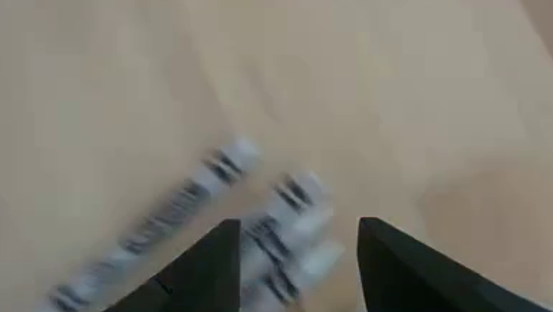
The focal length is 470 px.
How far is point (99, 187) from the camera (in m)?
0.150
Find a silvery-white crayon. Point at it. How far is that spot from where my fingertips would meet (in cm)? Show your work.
Where the fingertips would meet: pixel (307, 234), depth: about 10.9 cm
Silvery-white crayon: pixel (290, 279), depth: about 14.1 cm
Ahead = object depth - fingertip depth = 14.1 - 10.9 = 3.2 cm
Right of the fingertips: about -0.2 cm
Down from the fingertips: about 1.9 cm
Straight-line distance = sqrt(ahead^2 + right^2 + down^2) = sqrt(3.2^2 + (-0.2)^2 + 1.9^2) = 3.7 cm
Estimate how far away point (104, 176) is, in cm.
15.0
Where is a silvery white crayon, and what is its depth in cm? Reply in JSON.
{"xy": [230, 160], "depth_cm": 15.2}
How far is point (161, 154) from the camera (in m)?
0.152
